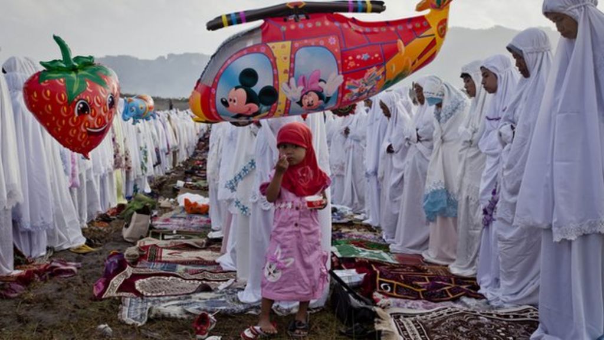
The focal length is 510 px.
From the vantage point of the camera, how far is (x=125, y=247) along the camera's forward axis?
6523 millimetres

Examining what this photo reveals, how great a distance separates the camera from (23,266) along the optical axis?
532 centimetres

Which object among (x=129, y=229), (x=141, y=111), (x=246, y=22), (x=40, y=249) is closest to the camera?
(x=246, y=22)

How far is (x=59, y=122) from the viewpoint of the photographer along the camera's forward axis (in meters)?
3.70

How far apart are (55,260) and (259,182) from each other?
2838 millimetres

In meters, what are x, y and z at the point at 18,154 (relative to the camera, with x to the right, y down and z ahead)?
(-3.02, -0.17, 5.46)

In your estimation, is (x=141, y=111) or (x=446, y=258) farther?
(x=141, y=111)

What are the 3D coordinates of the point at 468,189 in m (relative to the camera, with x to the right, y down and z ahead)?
(1.70, 0.20, 5.24)

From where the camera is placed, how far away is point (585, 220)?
2.94 m

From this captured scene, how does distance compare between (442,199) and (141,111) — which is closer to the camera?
(442,199)

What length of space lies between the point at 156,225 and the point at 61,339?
432cm

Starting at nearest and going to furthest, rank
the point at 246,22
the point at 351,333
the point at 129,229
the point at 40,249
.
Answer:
the point at 246,22 → the point at 351,333 → the point at 40,249 → the point at 129,229

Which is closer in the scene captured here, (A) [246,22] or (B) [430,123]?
(A) [246,22]

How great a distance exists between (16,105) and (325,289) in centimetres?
399

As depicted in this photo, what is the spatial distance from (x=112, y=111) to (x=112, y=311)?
158cm

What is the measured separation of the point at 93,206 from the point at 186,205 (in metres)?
1.64

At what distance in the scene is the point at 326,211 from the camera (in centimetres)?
400

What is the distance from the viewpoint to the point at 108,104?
393cm

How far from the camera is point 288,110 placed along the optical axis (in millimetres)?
2938

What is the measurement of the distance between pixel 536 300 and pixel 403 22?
2.56 metres

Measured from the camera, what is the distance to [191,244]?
257 inches

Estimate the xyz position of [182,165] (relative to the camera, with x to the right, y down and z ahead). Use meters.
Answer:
(-4.57, -0.17, 19.59)

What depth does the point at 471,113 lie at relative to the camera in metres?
5.32
